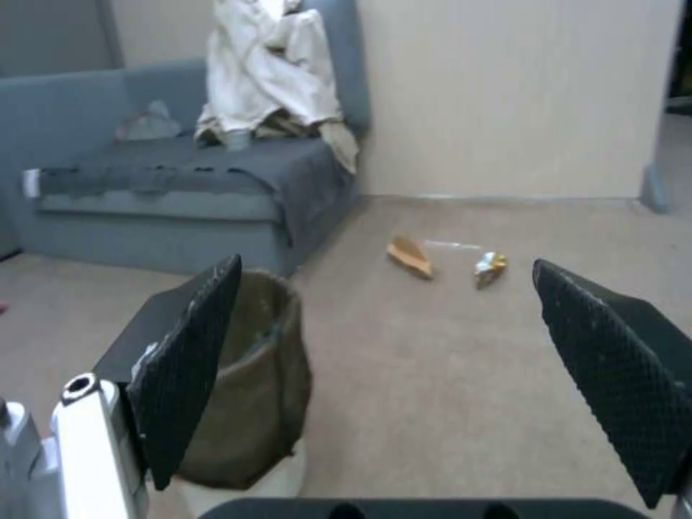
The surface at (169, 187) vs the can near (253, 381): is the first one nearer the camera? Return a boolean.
false
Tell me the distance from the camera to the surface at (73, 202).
1.32 m
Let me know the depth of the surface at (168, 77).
1.70 m
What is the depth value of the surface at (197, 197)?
1.10 m
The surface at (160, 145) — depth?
1.52 m
